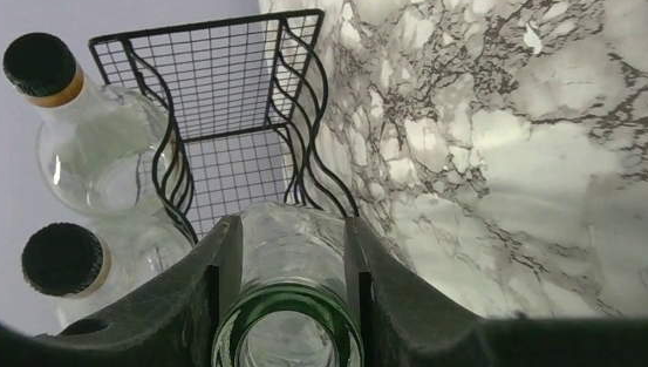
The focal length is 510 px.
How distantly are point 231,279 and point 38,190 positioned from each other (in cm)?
55.2

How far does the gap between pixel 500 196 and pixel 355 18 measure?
150 millimetres

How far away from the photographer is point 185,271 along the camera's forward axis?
101mm

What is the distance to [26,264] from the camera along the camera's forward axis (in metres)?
0.194

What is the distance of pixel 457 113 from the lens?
0.636 ft

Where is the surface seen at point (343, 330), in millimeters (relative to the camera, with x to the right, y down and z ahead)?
(4, 33, 116)

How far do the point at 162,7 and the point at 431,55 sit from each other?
0.472 meters

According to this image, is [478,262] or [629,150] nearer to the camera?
[629,150]

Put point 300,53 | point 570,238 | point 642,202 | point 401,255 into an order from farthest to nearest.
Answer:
point 300,53, point 401,255, point 570,238, point 642,202

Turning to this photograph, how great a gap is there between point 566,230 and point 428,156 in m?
0.085

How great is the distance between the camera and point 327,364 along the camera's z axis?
0.120 metres

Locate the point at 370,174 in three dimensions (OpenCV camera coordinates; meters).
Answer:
(0.028, -0.006, 0.302)

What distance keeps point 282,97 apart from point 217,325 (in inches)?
16.92

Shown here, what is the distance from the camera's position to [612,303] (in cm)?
13.5

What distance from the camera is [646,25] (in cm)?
11.0

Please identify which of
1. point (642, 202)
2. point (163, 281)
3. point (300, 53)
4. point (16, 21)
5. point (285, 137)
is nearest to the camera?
point (163, 281)

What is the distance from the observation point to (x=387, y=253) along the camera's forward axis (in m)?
0.113

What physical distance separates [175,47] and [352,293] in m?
0.538

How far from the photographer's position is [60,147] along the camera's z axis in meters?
0.291

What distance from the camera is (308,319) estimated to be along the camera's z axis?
0.395ft

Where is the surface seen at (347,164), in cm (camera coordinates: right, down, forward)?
(1.6, -1.3, 34.5)

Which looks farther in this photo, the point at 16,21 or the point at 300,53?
the point at 16,21

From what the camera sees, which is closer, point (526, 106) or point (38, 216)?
point (526, 106)
